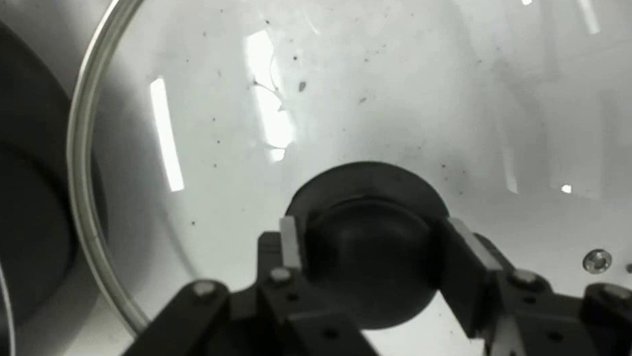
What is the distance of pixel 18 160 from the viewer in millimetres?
198

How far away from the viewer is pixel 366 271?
15.5 cm

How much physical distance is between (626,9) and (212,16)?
0.178m

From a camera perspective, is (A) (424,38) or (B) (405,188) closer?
(B) (405,188)

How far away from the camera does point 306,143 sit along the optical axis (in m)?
0.253

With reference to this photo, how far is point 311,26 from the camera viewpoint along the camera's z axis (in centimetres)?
23.5

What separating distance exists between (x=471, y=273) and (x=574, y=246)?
13.1cm

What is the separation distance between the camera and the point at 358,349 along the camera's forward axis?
0.093 meters

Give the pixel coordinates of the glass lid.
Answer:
(384, 104)

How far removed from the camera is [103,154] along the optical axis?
0.270 meters

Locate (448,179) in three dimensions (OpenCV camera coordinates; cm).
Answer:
(6.4, 0.1, 24.8)

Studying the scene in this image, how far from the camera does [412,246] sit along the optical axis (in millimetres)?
154

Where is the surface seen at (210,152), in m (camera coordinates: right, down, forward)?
(-0.056, -0.013, 0.261)

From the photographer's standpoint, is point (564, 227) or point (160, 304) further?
point (160, 304)

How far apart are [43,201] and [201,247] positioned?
9.2cm

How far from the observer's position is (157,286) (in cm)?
28.8

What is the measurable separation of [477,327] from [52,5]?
24.5 cm

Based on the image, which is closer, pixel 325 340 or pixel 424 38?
pixel 325 340
